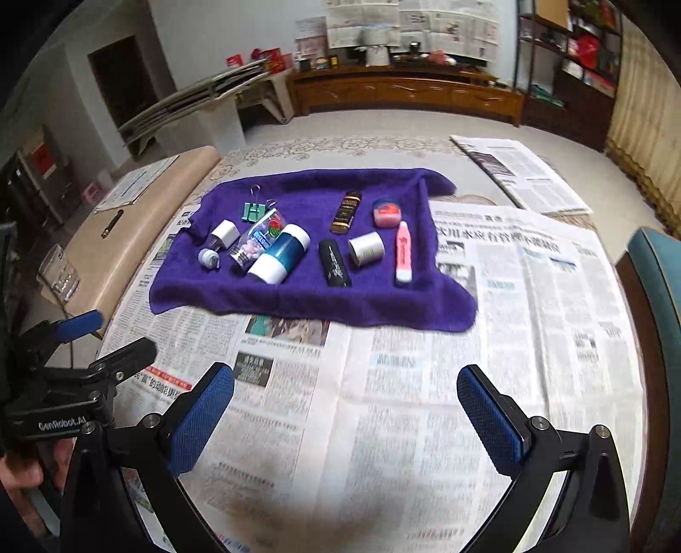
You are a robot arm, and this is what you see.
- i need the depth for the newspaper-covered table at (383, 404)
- approximately 20.6 cm
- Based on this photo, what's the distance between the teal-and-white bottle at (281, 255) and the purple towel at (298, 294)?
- approximately 5.6 cm
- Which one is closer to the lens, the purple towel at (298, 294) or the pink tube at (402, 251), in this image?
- the purple towel
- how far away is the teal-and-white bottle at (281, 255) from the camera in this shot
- approximately 26.7 cm
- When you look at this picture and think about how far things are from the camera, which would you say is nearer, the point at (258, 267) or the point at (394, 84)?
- the point at (258, 267)
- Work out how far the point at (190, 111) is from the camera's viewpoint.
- approximately 97.4 cm
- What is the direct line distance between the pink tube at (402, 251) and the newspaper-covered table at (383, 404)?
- approximately 15.6 cm
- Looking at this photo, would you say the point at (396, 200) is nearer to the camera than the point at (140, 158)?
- yes
